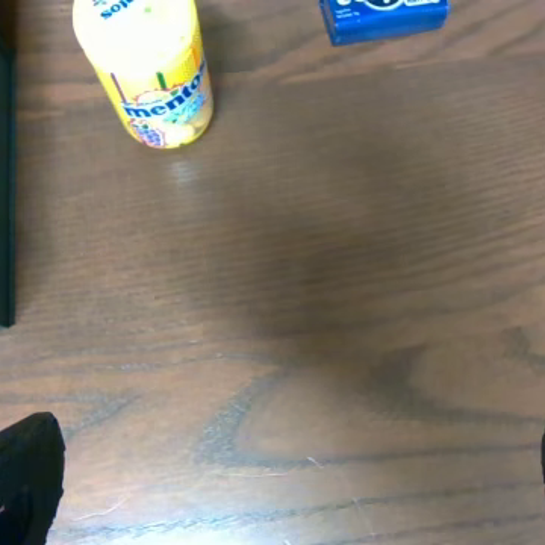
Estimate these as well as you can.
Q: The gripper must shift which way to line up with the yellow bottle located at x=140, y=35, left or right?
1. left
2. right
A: 1. left
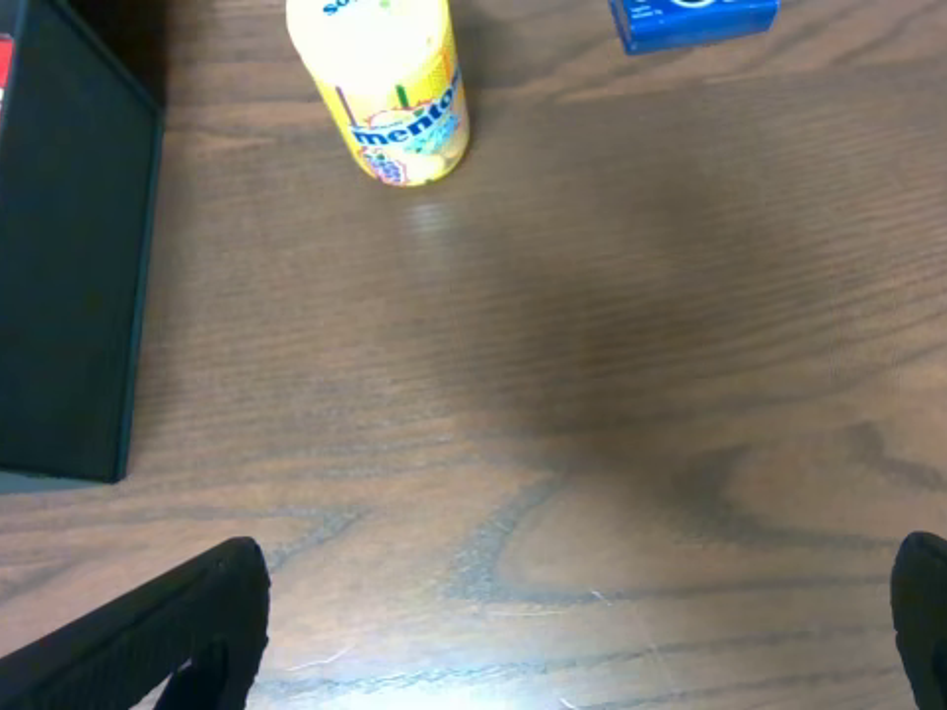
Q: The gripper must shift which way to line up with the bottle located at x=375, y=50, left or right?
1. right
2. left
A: 2. left
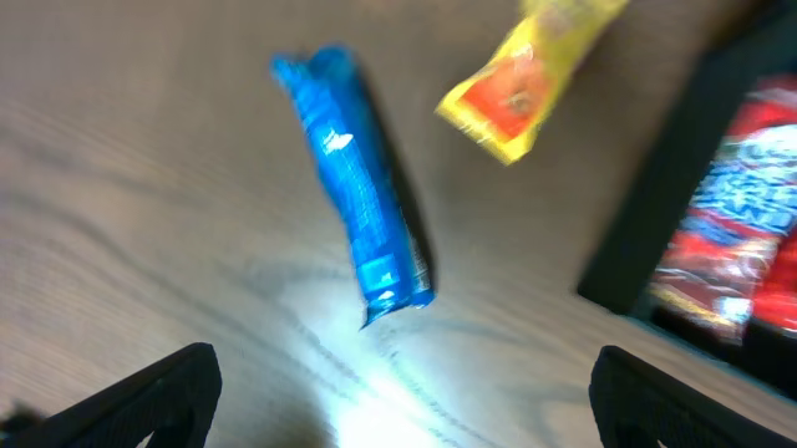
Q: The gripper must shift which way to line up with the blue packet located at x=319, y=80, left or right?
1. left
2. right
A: 1. left
